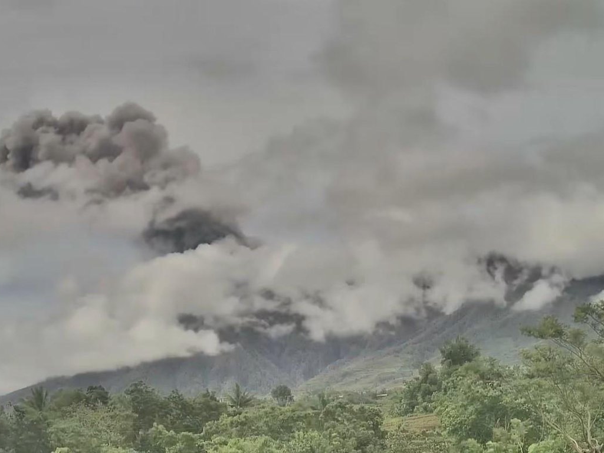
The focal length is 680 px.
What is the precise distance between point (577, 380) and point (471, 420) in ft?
40.9

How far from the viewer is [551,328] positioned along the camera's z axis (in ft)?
125

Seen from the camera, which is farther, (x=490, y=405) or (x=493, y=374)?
(x=493, y=374)

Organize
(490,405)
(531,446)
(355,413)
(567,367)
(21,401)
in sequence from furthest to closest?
1. (21,401)
2. (355,413)
3. (490,405)
4. (567,367)
5. (531,446)

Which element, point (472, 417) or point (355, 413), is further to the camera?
point (355, 413)

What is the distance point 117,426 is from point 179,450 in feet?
51.7

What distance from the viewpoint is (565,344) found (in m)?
38.9

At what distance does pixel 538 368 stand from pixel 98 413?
45.4 metres

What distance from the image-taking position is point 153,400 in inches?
2684

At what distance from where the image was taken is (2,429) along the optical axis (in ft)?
166

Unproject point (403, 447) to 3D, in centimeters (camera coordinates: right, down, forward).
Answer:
(729, 1596, 4879)

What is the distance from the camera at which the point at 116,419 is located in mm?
63714

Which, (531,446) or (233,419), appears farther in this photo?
(233,419)

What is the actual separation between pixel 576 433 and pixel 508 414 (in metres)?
10.0

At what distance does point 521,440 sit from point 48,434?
114 feet

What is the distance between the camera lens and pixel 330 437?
47284 millimetres

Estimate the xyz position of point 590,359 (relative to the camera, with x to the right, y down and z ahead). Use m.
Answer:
(16.03, 7.39, 37.78)

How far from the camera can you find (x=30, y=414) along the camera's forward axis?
57077mm

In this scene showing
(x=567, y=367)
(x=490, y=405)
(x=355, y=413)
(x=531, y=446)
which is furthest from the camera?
(x=355, y=413)

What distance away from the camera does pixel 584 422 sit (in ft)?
126

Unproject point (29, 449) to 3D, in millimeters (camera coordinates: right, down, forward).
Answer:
(-20403, 16637, 50206)

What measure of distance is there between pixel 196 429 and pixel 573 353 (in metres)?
40.7

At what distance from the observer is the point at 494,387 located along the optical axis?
52173mm
